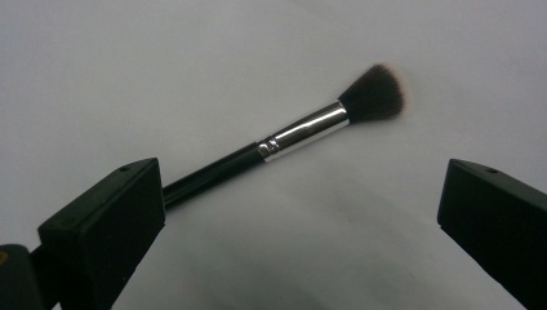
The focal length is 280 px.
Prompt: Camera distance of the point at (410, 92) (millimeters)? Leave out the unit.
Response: 146

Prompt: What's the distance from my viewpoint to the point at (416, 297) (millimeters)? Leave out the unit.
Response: 130

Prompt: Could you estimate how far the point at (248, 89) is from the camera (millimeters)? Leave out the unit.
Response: 156

